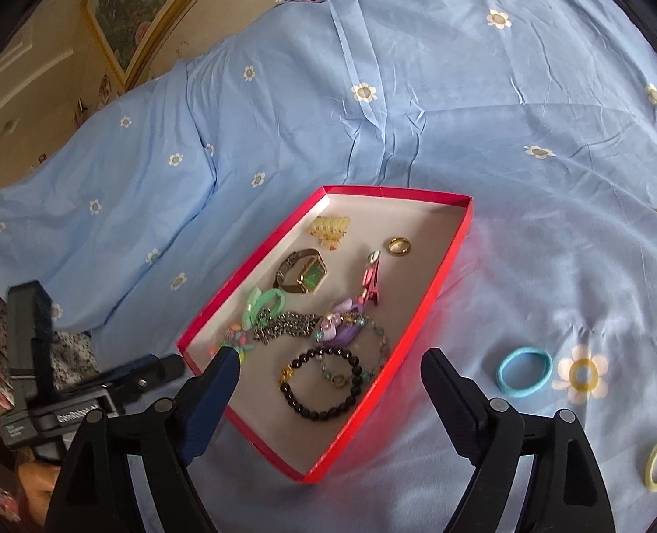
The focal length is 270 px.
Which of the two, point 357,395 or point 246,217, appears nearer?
point 357,395

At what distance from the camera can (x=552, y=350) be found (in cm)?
12.9

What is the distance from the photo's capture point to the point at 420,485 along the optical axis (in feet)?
0.345

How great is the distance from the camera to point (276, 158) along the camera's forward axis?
1.957 ft

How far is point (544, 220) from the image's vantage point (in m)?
0.198

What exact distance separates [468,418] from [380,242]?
23.4 cm

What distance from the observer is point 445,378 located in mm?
83

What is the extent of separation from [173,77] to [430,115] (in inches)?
35.76

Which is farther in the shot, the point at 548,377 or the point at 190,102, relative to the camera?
the point at 190,102

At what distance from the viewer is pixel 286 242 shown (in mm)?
344

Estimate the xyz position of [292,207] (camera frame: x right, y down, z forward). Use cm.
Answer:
(-6.3, -10.4, 46.2)

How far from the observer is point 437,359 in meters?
0.093

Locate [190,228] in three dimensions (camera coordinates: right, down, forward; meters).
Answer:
(-0.372, -0.104, 0.655)

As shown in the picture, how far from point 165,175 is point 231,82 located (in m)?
0.344

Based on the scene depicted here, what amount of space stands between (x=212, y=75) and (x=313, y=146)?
1.475 ft

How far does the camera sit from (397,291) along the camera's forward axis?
0.749ft

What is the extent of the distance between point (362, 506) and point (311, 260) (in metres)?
0.222

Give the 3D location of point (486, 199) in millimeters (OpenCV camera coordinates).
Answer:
(174, -76, 256)

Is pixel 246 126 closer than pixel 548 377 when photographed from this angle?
No

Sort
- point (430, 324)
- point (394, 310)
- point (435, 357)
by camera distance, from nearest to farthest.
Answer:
point (435, 357) → point (430, 324) → point (394, 310)

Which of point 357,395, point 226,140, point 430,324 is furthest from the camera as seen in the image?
point 226,140

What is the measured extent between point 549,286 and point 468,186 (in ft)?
0.527

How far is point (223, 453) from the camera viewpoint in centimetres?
17.1
